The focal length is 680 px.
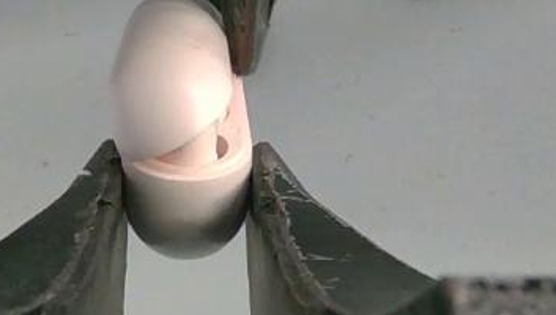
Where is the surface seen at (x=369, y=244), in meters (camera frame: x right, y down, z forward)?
(0.012, 0.012, 0.096)

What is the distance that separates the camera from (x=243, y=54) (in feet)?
0.496

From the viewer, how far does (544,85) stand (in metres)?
0.426

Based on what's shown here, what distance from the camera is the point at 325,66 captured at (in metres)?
0.457

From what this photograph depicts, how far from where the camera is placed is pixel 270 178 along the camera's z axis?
0.404 feet

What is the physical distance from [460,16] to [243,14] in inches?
13.30

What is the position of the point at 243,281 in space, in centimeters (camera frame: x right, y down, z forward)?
(-2.3, 7.4, 42.3)

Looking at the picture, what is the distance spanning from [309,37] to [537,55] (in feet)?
0.470

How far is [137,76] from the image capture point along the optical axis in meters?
0.121

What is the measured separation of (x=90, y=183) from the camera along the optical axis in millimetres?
117

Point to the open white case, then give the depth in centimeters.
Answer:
(183,153), 11.8 centimeters

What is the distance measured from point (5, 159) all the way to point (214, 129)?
0.407 meters

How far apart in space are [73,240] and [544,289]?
0.224 feet

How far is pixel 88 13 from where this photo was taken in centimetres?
50.9

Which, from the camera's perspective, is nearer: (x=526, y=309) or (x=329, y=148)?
(x=526, y=309)

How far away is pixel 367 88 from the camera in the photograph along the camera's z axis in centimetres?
44.7

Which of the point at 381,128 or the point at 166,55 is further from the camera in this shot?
the point at 381,128

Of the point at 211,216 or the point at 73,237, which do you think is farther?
the point at 211,216
